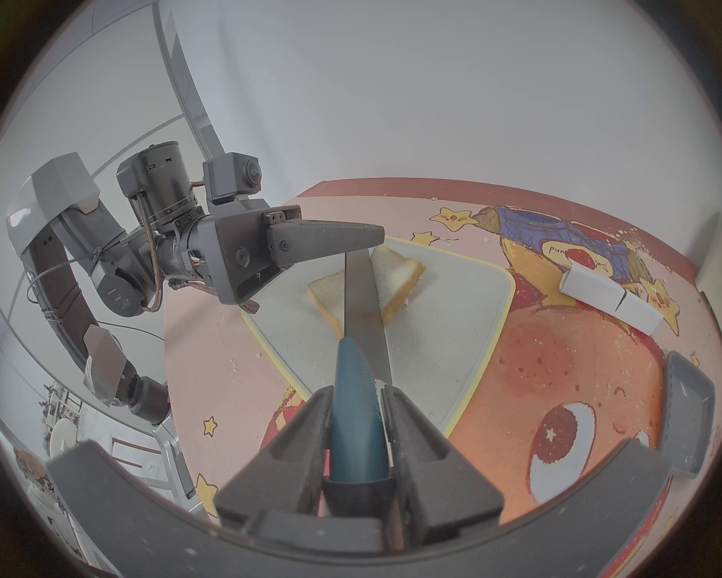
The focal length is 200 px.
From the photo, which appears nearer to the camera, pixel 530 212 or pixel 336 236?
pixel 336 236

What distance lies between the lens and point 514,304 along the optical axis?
13.9cm

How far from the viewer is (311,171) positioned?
1.973ft

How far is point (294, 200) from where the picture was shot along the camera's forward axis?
21.08 inches

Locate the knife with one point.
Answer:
(364,315)

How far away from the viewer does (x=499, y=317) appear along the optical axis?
0.13m

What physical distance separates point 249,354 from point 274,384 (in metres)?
0.05

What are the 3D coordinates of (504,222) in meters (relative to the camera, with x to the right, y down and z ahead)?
(0.191, -0.088, 0.216)

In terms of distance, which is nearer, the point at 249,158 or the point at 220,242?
the point at 220,242

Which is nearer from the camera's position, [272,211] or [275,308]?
[272,211]

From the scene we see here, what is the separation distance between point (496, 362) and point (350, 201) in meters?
0.38

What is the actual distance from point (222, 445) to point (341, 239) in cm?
19.4

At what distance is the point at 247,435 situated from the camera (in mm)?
120

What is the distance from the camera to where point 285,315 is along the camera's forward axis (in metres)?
0.20

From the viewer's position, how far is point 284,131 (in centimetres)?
53.0

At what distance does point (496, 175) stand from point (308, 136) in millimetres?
536

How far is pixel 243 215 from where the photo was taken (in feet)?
0.31

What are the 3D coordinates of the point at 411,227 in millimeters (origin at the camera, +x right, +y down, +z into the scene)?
(69, -84, 258)
